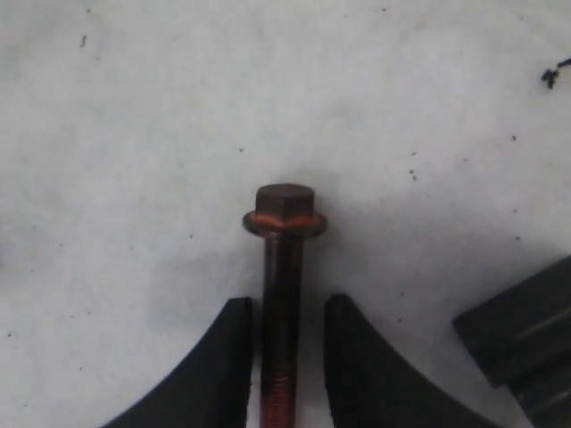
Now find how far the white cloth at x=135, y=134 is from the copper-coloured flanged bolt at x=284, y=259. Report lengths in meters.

Looks like 0.051 meters.

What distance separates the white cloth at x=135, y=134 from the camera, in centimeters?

That's 11.3 centimeters.

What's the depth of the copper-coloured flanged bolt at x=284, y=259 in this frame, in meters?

Approximately 0.099 meters.

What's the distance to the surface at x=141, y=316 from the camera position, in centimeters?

I'd say 12.3 centimeters.

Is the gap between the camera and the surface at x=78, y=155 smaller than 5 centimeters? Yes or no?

no

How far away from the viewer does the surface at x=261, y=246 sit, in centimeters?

Maybe 11.7 centimeters.

